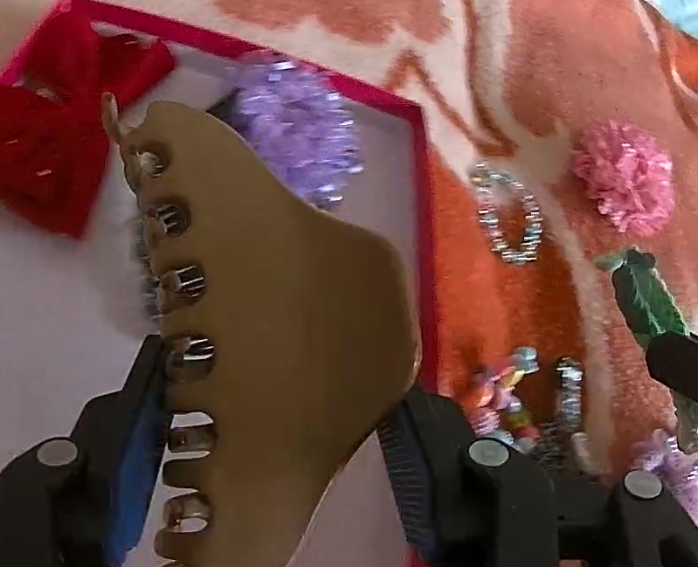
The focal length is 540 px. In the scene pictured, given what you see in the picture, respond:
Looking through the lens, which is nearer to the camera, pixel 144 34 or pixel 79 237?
pixel 79 237

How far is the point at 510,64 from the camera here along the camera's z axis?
0.409m

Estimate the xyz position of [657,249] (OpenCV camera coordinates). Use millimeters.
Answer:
(243, -18, 372)

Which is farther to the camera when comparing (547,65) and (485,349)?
(547,65)

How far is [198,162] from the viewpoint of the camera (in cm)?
11.0

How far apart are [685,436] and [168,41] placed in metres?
0.308

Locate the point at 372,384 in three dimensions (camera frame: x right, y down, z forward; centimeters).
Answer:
(0.5, 1.9, 10.0)

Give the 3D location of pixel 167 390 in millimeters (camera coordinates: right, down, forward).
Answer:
(-34, 21, 98)

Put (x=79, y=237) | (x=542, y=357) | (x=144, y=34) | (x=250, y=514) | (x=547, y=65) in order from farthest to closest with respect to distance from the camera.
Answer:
(x=547, y=65)
(x=542, y=357)
(x=144, y=34)
(x=79, y=237)
(x=250, y=514)

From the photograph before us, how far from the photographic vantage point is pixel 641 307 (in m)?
0.184

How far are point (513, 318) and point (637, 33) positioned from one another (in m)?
0.419

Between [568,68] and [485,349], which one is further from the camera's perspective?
[568,68]

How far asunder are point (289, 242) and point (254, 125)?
141mm

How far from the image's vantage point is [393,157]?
0.955 ft

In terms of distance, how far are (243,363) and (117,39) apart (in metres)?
0.217

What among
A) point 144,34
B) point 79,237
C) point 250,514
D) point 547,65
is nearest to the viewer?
point 250,514

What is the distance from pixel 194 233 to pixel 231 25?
0.243 m

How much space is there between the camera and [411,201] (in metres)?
0.277

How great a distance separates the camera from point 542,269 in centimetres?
33.6

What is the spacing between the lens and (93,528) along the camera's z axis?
0.066 m

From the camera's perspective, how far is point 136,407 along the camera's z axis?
0.090 m

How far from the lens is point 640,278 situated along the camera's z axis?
189 mm

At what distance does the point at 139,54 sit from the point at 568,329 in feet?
0.952
